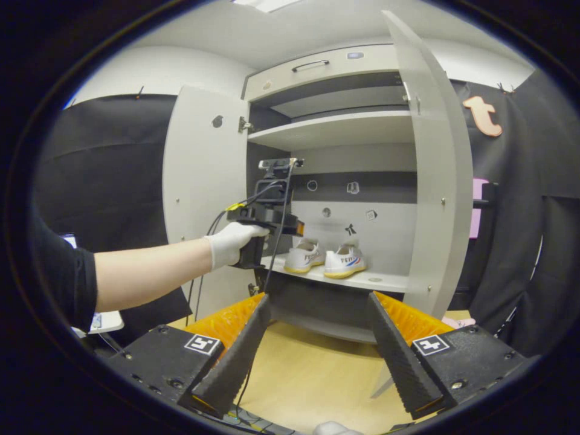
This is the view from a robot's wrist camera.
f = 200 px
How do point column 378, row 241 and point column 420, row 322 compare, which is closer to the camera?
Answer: Point column 420, row 322 is closest.
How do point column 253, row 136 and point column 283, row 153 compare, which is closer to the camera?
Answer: Point column 253, row 136 is closest.
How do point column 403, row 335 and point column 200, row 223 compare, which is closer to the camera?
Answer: Point column 403, row 335 is closest.
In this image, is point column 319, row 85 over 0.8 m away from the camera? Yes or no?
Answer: No
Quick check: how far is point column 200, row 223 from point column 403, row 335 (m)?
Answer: Around 0.48 m.
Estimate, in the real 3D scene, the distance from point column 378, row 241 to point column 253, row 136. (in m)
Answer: That's roughly 0.57 m.
